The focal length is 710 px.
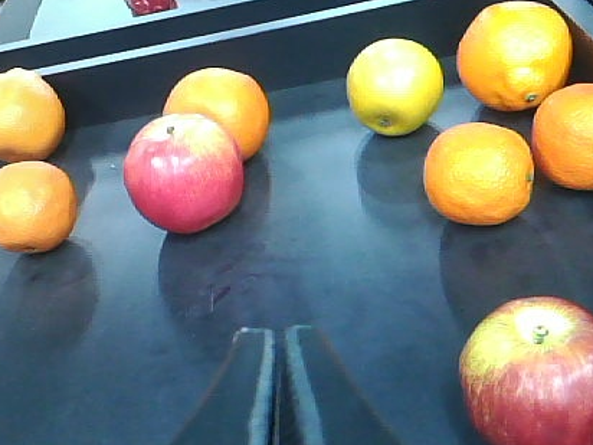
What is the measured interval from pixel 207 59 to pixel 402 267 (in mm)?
374

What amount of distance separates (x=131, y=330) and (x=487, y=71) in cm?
36.1

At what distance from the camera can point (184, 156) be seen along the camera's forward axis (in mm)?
548

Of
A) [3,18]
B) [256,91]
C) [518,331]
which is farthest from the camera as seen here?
[3,18]

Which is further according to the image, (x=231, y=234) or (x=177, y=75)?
(x=177, y=75)

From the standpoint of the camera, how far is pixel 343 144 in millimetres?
667

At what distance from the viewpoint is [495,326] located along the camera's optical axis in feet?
1.131

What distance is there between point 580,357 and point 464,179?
19.3 centimetres

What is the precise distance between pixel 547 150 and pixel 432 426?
8.96 inches

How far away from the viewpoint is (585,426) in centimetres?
31.2

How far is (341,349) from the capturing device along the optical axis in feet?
1.496

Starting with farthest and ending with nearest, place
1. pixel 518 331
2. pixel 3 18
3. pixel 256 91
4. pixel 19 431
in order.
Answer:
pixel 3 18 → pixel 256 91 → pixel 19 431 → pixel 518 331

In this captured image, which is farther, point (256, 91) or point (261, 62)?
point (261, 62)

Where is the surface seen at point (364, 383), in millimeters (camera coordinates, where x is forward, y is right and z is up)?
(430, 40, -96)

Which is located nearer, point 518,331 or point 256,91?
point 518,331

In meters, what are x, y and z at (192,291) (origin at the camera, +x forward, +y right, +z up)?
(0.532, -0.078, -0.052)

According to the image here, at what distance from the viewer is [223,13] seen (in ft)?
2.786

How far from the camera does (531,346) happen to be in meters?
0.328

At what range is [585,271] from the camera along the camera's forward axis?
1.544 ft

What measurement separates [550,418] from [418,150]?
1.146ft

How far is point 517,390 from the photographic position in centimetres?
31.8

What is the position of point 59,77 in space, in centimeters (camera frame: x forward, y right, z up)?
(77.7, -26.0, 15.9)

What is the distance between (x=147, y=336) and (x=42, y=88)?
1.176 ft
